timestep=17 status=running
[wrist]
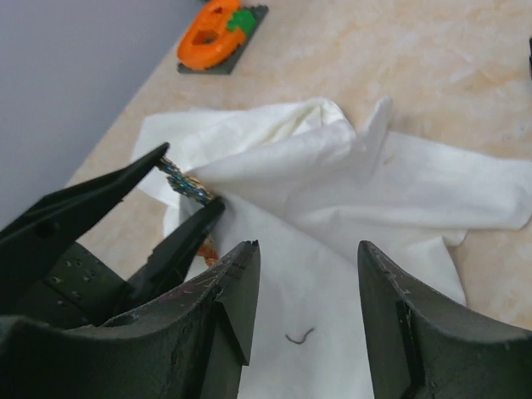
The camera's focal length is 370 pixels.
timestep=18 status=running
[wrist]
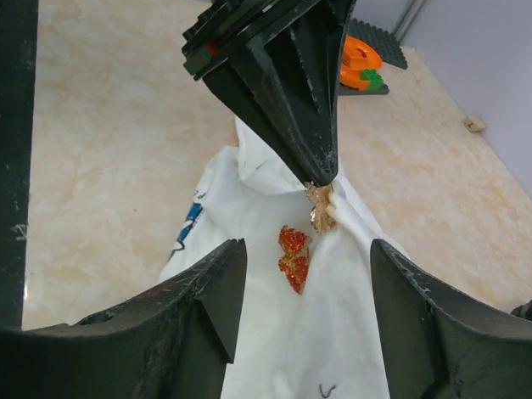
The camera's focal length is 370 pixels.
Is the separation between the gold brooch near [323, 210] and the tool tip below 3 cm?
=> nope
